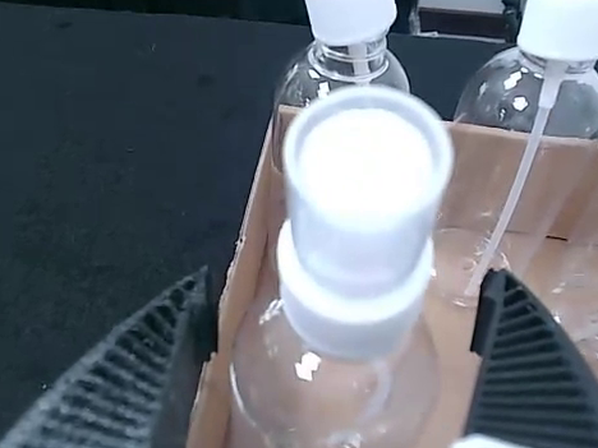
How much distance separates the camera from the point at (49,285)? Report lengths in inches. ~8.5 inches
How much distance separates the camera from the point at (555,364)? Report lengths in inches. ~3.9 inches
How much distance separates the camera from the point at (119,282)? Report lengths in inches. ~8.6 inches
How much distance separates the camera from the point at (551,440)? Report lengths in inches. ~3.3 inches
